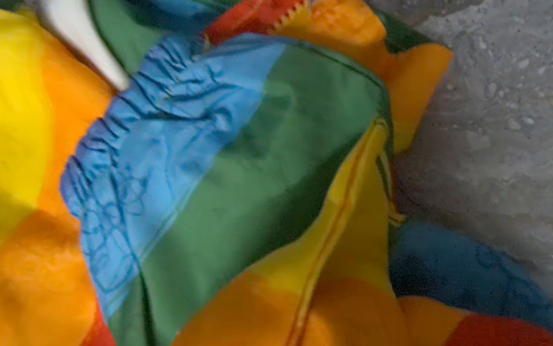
Tell me the distance from the camera to the spot at <504, 57>.
1) 170 millimetres
2) 273 millimetres
Answer: 1
What's the distance to the spot at <505, 99> from the camera position?
1) 339 millimetres
2) 1376 millimetres
3) 168 millimetres
4) 683 millimetres
Answer: 3
How far apart, point to point, are the spot at <138, 128> and the spot at <13, 130>?
1) 87 millimetres
2) 52 millimetres
Answer: 1
Out of the spot at <419, 74> and the spot at <13, 130>, which is closer in?
1) the spot at <419, 74>
2) the spot at <13, 130>
Answer: 1
Report the depth value at the spot at <138, 128>.
1) 123 millimetres
2) 247 millimetres
3) 174 millimetres
Answer: 3
At what distance from the camera does the spot at <41, 334> appear?
1) 302 millimetres
2) 205 millimetres
3) 140 millimetres
Answer: 2
Need depth of the spot at <455, 27> from the camera.
1) 125 millimetres
2) 182 millimetres
Answer: 2
What distance is there between the spot at <455, 27> and the spot at <504, 57>?
1) 14 millimetres
2) 26 millimetres
3) 8 millimetres
4) 47 millimetres
Answer: 2
